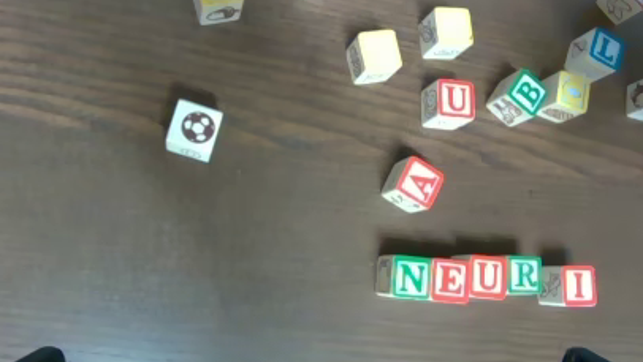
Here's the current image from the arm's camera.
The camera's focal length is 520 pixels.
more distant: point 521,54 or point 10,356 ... point 521,54
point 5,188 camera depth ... 32.4 centimeters
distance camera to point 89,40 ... 35.5 centimeters
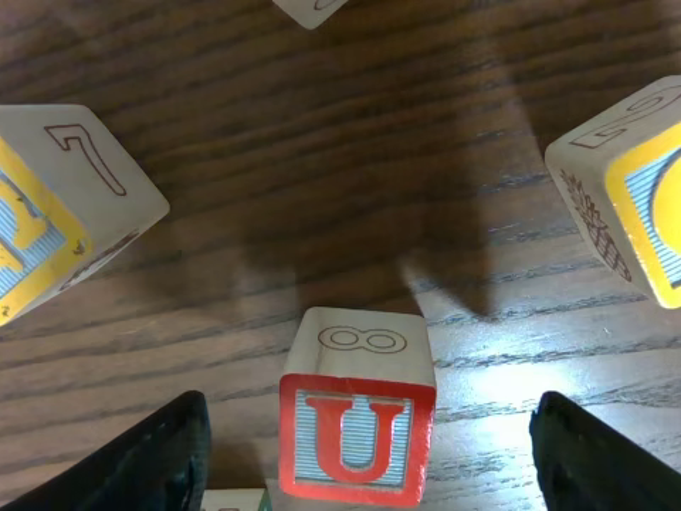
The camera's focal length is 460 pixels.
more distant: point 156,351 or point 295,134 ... point 156,351
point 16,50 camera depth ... 10.4 centimeters
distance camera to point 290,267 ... 11.3 centimeters
